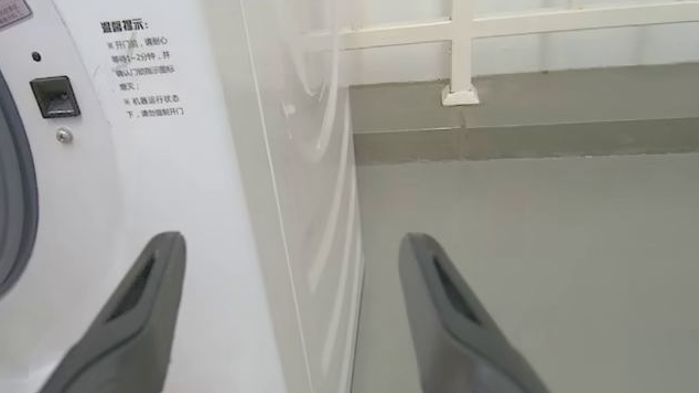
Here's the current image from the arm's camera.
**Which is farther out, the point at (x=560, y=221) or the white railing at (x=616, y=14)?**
white railing at (x=616, y=14)

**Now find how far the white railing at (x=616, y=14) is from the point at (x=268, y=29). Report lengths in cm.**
105.7

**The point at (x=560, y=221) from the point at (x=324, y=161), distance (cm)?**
60.1

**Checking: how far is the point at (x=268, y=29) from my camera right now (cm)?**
32.6

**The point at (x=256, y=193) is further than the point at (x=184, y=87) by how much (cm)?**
4.8

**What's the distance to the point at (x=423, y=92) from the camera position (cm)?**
132.0

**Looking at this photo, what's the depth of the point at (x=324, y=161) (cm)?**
52.6

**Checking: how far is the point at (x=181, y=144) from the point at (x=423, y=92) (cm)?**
110.7

